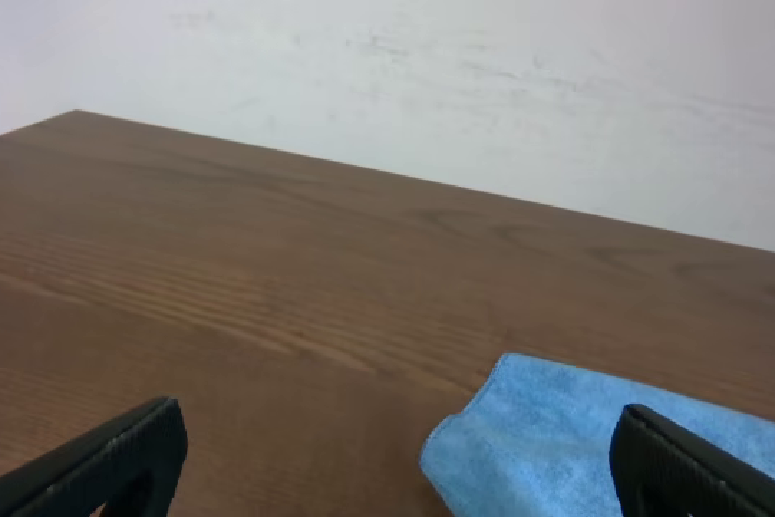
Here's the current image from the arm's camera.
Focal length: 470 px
Is the cloth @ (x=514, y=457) left or right of the robot hand? right
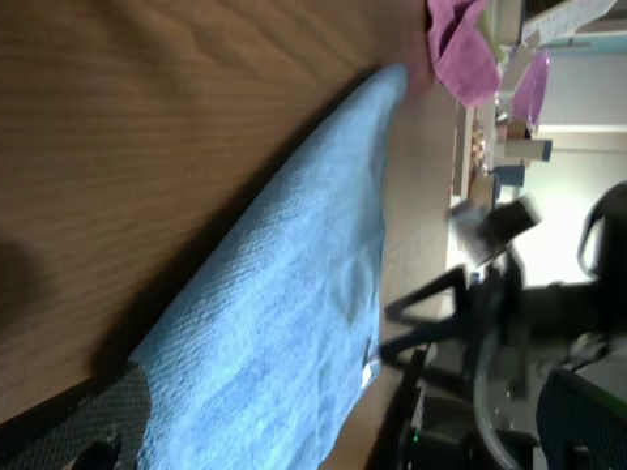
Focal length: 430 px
Is the cloth @ (x=256, y=346) left or right of the robot hand? left
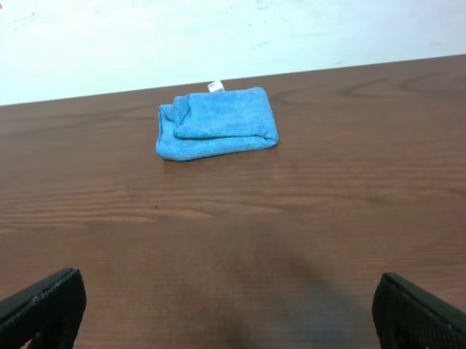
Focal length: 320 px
Is the cloth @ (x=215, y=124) left or right of the robot hand? left
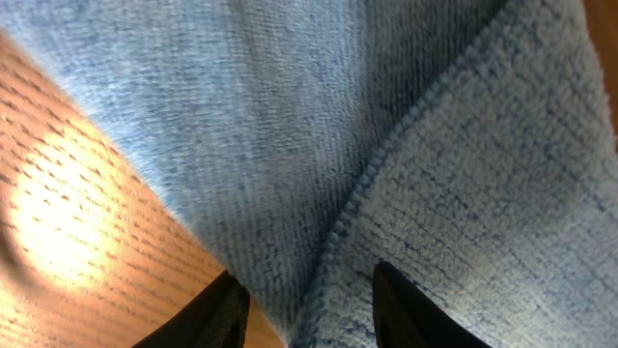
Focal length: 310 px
Is the cloth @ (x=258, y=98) left or right of the robot hand? left
